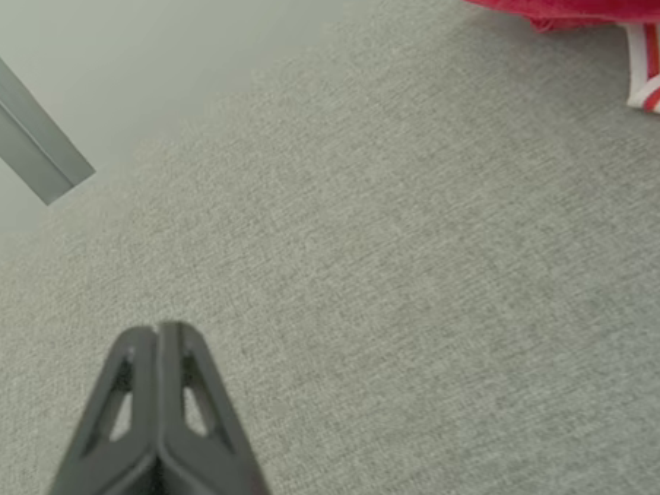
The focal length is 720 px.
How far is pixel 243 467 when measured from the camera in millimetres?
77

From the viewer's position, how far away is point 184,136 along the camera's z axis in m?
0.400

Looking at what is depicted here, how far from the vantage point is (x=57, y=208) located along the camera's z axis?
0.418 metres

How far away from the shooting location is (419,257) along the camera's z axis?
9.59 inches

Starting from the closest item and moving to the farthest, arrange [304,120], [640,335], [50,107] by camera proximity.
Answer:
[640,335], [304,120], [50,107]

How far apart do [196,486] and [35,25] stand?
0.683m

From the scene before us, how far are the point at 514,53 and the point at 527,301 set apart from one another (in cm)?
12.1

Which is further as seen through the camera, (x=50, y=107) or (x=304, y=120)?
(x=50, y=107)

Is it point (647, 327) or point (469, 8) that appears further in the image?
point (469, 8)

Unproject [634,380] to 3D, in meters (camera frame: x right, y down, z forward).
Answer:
(0.069, 0.032, 0.190)

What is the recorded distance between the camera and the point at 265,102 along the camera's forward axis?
377 mm

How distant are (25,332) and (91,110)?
44.9cm

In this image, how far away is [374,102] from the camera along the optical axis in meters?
0.319

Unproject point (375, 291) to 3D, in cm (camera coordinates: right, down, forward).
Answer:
(1.4, 1.4, 24.2)

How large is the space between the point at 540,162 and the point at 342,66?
0.138 meters

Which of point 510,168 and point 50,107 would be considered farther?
point 50,107

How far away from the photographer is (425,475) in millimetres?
191

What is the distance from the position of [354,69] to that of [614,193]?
0.155 meters

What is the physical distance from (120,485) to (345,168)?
23.2cm

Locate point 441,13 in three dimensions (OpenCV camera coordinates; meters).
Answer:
(0.047, -0.104, 0.351)

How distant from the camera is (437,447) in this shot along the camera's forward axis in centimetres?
19.5

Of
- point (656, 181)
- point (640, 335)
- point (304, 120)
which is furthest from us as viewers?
point (304, 120)

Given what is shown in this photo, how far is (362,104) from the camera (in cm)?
32.4
